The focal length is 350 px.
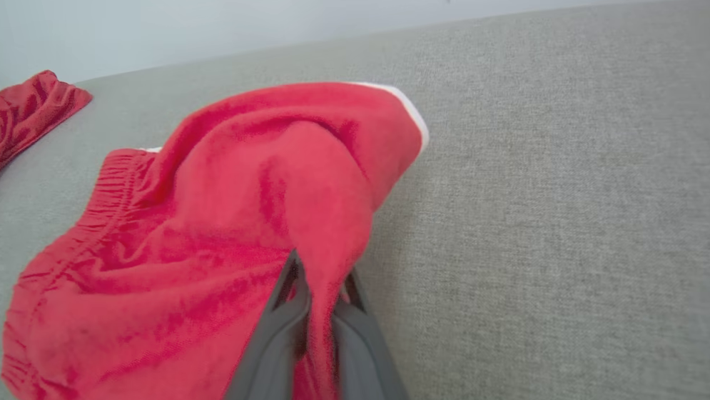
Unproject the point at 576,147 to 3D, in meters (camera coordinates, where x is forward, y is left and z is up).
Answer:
(0.176, -0.103, 0.024)

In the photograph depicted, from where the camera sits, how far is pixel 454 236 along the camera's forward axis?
161mm

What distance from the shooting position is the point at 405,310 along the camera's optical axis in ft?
0.474

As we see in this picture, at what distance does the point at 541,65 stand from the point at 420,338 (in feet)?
0.583

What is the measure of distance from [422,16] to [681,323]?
0.519m

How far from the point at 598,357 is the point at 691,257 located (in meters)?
0.053

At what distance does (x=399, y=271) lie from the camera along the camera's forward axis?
0.513 feet

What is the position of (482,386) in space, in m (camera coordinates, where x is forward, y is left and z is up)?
(0.123, -0.046, -0.066)

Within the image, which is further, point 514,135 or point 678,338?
point 514,135

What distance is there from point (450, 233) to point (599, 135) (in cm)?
8.7

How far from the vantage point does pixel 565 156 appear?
174 millimetres

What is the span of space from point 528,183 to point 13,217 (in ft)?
1.258

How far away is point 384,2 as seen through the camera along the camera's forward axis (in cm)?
53.7

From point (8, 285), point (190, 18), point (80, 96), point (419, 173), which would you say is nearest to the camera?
point (419, 173)

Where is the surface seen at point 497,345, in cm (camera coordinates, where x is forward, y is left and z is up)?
(13.0, -5.3, -5.4)

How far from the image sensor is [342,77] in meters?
0.270

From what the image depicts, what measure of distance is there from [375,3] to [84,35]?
0.609 meters

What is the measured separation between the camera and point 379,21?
559 mm

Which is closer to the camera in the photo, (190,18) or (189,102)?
(189,102)

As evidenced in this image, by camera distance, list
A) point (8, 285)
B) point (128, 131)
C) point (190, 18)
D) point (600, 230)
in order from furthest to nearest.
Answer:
point (190, 18) > point (128, 131) > point (8, 285) > point (600, 230)

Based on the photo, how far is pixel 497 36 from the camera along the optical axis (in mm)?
253

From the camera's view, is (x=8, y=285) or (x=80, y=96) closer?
(x=8, y=285)

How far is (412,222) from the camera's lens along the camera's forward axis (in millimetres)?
170
